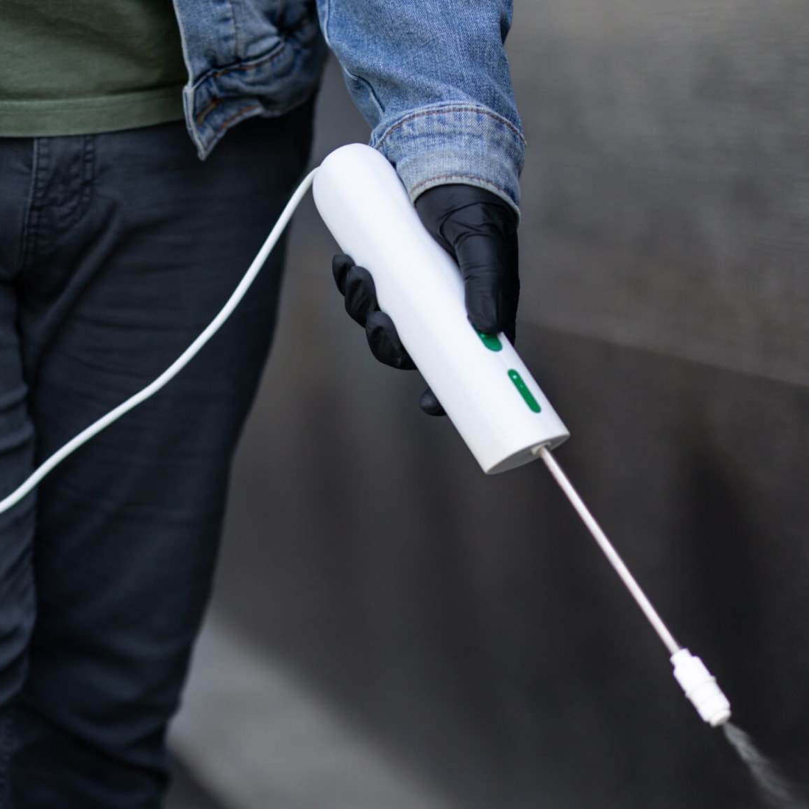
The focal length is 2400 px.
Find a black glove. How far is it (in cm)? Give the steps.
Position in the image: (475, 260)
Edge pixels: (368, 347), (511, 208)
Apparent size = √((511 - 368)² + (347 - 208)²) = 199 px
True size ≈ 12.7 cm
Distance from the camera = focal length · true size / apparent size = 2400 · 12.7 / 199 = 153.2 cm
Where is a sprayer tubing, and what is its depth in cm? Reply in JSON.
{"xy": [92, 431], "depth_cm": 173.8}
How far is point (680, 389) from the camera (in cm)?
192.9
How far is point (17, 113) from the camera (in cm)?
166.1
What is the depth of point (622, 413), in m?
2.025
